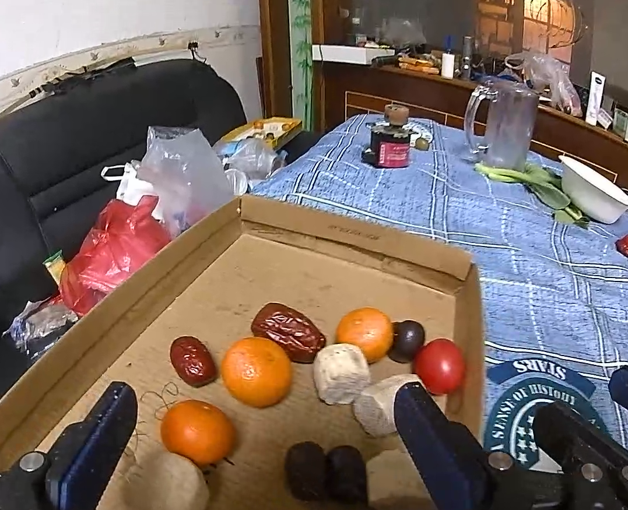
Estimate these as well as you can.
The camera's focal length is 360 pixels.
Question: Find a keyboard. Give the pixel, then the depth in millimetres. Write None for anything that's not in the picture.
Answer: None

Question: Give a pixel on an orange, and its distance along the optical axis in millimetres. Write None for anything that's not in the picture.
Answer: (198, 431), 129 mm

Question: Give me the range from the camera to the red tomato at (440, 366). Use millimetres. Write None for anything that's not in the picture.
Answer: Looks like 186 mm.

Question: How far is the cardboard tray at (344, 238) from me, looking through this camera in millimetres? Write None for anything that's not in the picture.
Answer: Maybe 286 mm.

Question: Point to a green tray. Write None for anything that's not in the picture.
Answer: None

